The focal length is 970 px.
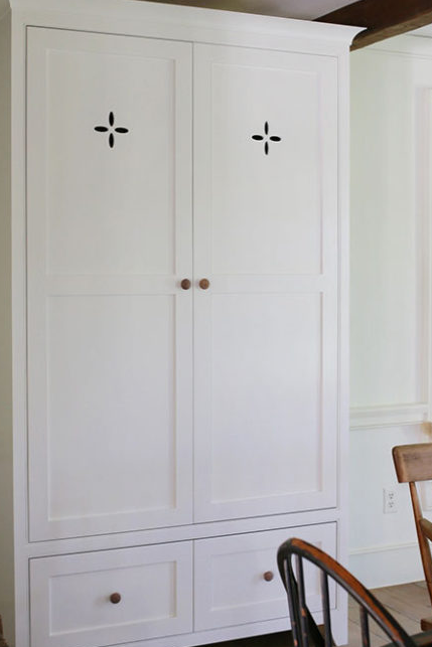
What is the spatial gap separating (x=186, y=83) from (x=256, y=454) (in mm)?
1280

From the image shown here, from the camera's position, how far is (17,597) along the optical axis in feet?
9.96

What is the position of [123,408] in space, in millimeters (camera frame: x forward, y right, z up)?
(3161, -300, -273)

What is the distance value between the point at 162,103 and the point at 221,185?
34 centimetres

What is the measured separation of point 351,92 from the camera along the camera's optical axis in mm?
4027

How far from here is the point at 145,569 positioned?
10.6 feet

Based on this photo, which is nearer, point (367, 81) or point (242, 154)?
point (242, 154)

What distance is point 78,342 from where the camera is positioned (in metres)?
3.09

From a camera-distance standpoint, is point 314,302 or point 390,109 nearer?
point 314,302

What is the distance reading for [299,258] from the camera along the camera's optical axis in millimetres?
3408

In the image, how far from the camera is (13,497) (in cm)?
304

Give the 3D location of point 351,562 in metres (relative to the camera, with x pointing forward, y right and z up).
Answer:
(4.10, 0.57, -1.00)

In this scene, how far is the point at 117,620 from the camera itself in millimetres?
3182

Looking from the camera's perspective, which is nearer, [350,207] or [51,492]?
[51,492]

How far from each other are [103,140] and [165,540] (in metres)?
1.32

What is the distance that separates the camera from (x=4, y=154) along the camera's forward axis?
10.1ft

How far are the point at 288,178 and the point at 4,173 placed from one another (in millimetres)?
971

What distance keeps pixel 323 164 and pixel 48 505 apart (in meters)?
1.50

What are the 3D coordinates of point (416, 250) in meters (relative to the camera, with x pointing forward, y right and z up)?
(4.22, 0.87, 0.32)

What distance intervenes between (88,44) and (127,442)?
4.19 feet

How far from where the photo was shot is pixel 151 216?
3.17m
